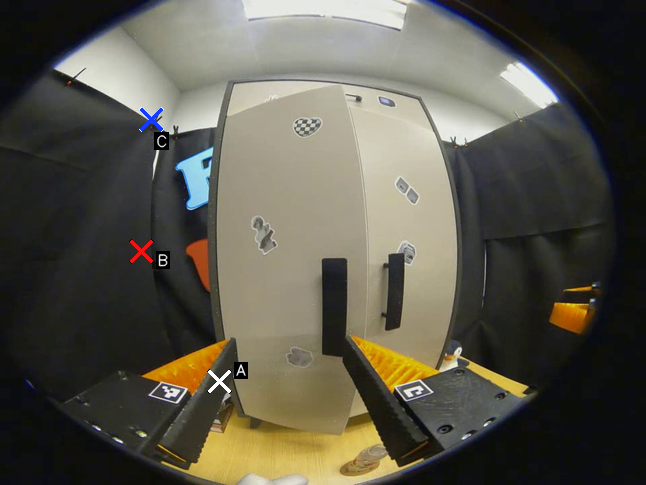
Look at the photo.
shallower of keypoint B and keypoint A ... keypoint A
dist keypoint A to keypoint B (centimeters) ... 96.5
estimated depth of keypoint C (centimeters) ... 65.7
